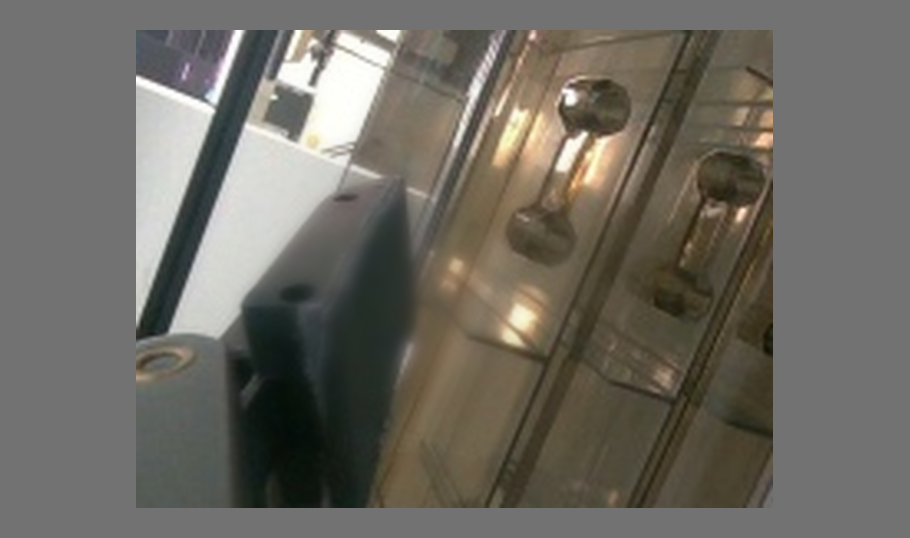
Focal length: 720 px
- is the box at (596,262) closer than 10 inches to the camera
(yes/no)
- Yes.
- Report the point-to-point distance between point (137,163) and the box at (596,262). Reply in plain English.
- Taking depth into account, point (137,163) and the box at (596,262) are 47.9 inches apart.
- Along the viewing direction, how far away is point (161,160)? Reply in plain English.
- The distance from the camera to point (161,160) is 48.8 inches.
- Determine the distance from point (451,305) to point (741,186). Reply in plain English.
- Going straight from point (451,305) to point (741,186) covers 2.6 inches.
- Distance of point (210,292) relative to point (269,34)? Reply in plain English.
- The segment joining point (269,34) and point (210,292) has a length of 26.1 inches.
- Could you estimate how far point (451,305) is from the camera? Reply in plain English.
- Point (451,305) sits 5.3 inches from the camera.
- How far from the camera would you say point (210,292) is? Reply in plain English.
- Point (210,292) lies at roughly 54.6 inches from the camera.
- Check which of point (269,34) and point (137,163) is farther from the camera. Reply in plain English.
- In terms of distance to the camera, between point (269,34) and point (137,163) the larger belongs to point (137,163).
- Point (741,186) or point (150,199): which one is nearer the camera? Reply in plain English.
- Point (741,186) and point (150,199) differ in depth, and the closer of them is point (741,186).
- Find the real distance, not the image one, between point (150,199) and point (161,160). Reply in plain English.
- The segment joining point (150,199) and point (161,160) has a length of 2.6 inches.
